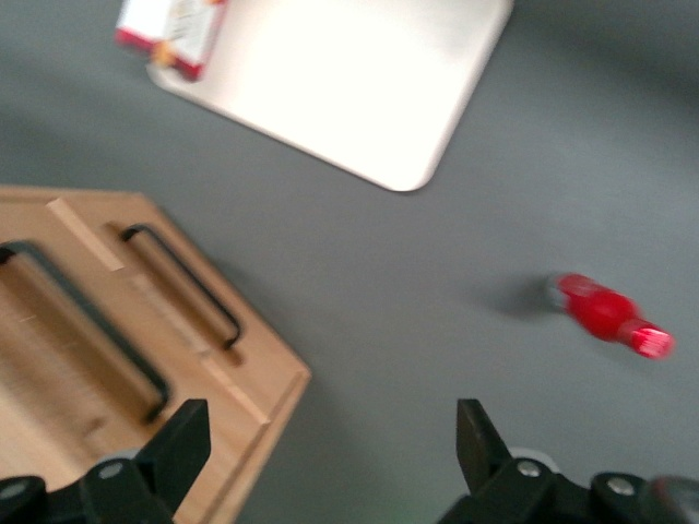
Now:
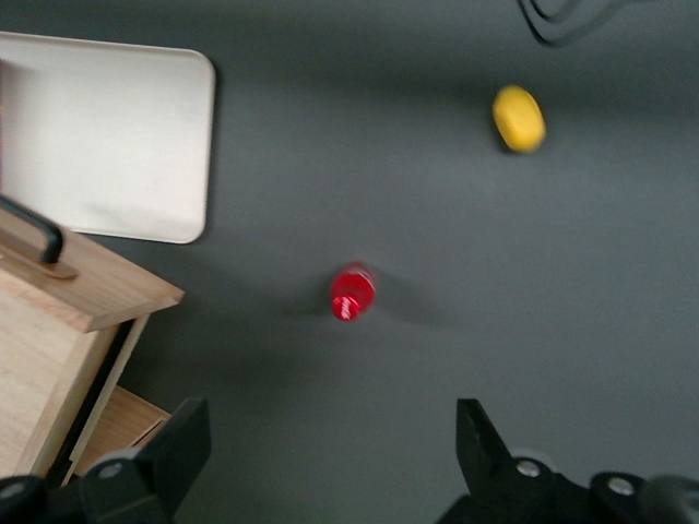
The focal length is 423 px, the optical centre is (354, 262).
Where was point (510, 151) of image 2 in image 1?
out of view
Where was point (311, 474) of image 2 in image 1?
[433, 474]
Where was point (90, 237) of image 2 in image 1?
[290, 149]
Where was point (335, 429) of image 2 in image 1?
hidden
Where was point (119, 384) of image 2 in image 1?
[262, 318]
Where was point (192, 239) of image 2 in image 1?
[405, 189]
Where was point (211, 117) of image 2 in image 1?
[481, 60]
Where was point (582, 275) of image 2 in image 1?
out of view
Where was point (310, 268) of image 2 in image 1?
[524, 263]
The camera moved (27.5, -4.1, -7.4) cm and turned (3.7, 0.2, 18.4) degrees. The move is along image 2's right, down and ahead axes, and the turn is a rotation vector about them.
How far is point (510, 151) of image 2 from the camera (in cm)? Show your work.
In image 1: out of view, so can't triangulate
Depth by eye ≈ 57.8 cm
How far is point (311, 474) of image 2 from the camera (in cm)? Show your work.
In image 1: (433, 474)
Lens distortion: small
Corrected for the turn = (433, 474) rotated by (-3.7, -0.2, -18.4) degrees = (503, 471)
Shift in x = 503 − 311 = 192 px
Pixels from centre = 503 − 354 = 149 px
Depth = (focal length × move right − pixels from centre × move ahead) / shift = (423 × 27.5 − 149 × (-7.4)) / 192 = (11632.5 − (-1102.6)) / 192 = 12735.1 / 192 = 66.3 cm
